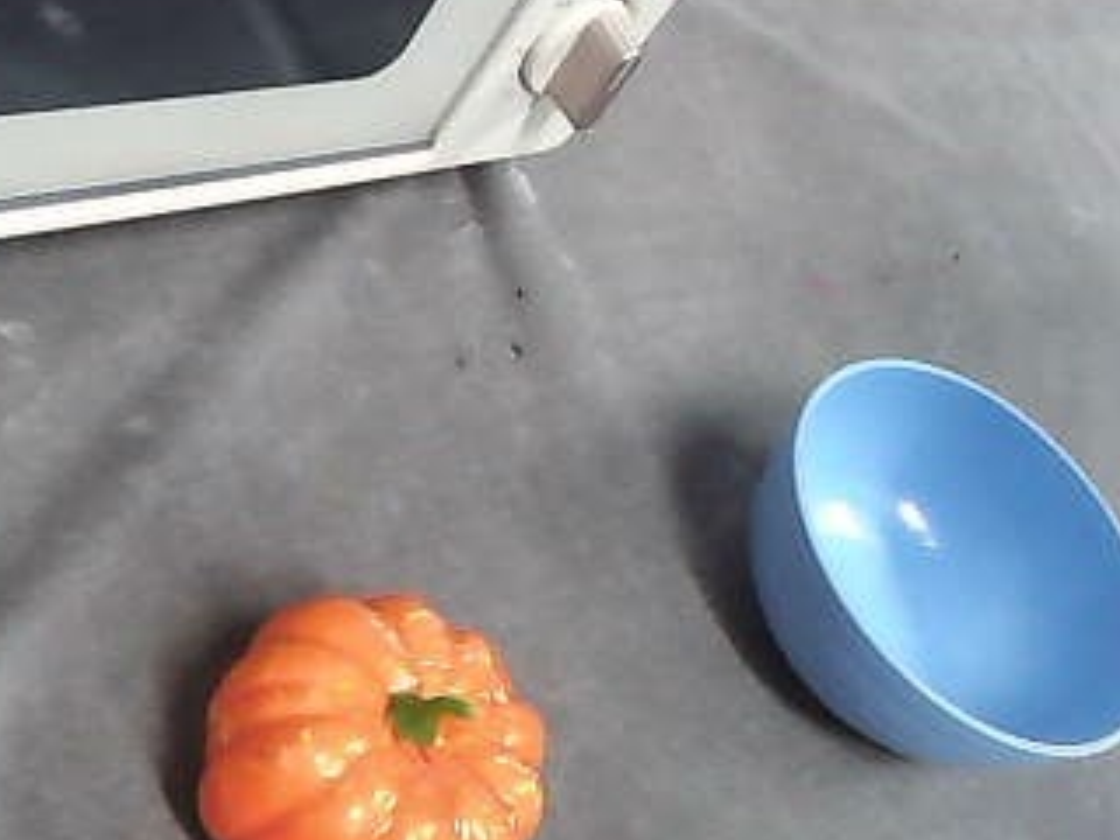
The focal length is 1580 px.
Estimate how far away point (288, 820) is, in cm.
34.6
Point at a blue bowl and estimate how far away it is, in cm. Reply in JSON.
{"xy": [953, 586], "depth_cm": 53.0}
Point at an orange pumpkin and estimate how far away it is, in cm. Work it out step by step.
Pixel: (369, 757)
Opposite edges: (209, 756), (541, 775)
Apparent size = sqrt((541 - 209)**2 + (775 - 756)**2) = 333 px
True size ~ 7.9 cm
Depth = focal length * true size / apparent size = 1580 * 7.9 / 333 = 37.5 cm
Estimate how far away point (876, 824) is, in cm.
47.9
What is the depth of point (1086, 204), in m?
0.72
